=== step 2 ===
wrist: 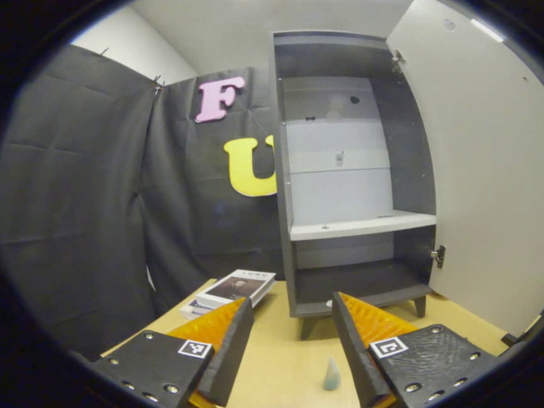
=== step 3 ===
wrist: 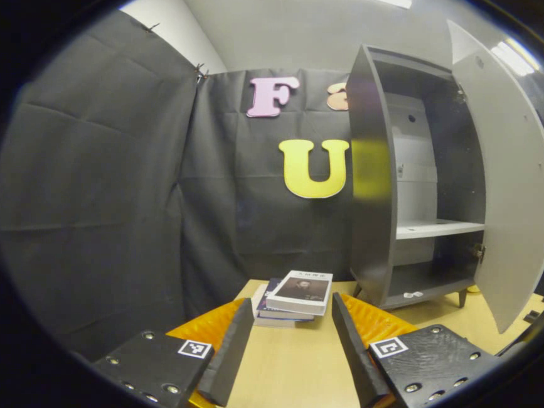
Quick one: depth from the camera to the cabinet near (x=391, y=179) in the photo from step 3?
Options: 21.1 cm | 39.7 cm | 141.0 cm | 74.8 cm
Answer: 39.7 cm
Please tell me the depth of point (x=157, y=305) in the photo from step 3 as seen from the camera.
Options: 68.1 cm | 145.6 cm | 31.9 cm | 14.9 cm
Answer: 68.1 cm
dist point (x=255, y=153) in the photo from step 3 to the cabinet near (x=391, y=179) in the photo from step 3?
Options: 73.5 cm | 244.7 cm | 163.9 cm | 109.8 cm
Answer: 73.5 cm
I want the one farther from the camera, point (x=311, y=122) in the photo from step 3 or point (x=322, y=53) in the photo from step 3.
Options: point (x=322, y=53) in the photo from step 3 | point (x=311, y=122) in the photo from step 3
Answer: point (x=322, y=53) in the photo from step 3
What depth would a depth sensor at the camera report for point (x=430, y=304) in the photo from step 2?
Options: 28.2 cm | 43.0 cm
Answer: 43.0 cm
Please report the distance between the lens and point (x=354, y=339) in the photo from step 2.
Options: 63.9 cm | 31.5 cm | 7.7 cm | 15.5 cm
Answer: 7.7 cm
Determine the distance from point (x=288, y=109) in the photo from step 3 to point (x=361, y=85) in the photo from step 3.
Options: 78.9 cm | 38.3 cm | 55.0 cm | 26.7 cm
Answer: 55.0 cm
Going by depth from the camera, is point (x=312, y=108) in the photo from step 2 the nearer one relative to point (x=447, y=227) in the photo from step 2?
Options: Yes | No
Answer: No
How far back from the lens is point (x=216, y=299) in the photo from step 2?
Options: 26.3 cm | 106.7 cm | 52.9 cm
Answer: 52.9 cm
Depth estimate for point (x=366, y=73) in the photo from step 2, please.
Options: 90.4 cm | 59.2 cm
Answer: 59.2 cm
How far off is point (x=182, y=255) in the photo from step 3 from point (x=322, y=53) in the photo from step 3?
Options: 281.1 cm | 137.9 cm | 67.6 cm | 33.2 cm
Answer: 281.1 cm
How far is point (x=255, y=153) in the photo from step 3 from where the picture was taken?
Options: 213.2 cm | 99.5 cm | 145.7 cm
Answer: 99.5 cm
